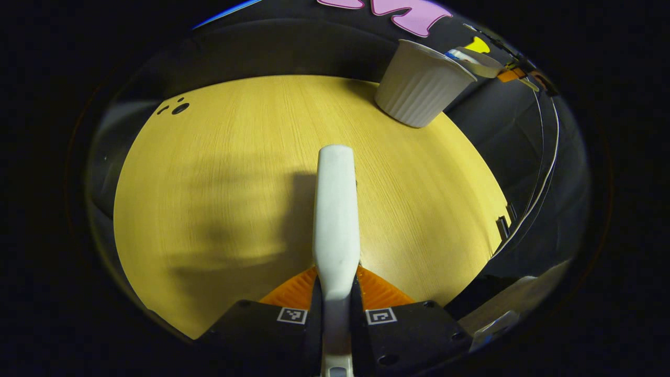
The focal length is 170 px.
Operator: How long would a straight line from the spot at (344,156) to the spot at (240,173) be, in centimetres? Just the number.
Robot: 14.0
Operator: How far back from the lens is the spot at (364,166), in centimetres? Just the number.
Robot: 25.2
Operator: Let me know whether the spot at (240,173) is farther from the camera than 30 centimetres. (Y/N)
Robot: N
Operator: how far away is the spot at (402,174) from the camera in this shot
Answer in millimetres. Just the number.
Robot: 265
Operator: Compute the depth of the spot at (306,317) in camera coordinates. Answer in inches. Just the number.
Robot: 2.5
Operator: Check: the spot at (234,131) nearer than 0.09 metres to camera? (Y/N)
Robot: N
